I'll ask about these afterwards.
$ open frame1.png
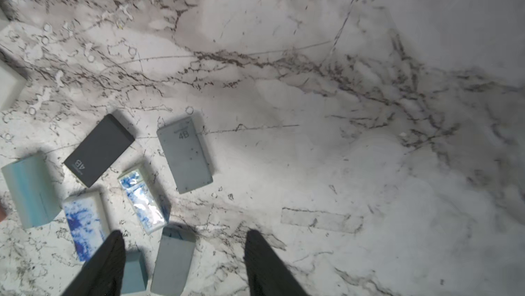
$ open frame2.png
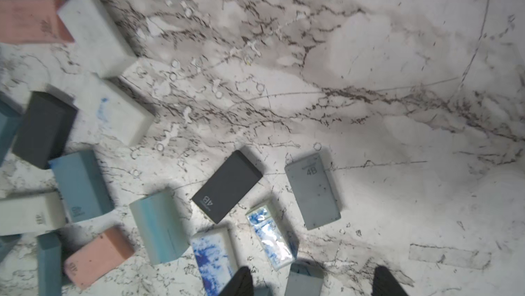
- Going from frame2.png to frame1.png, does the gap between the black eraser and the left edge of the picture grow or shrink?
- Shrink
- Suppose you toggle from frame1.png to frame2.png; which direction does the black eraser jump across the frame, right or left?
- Right
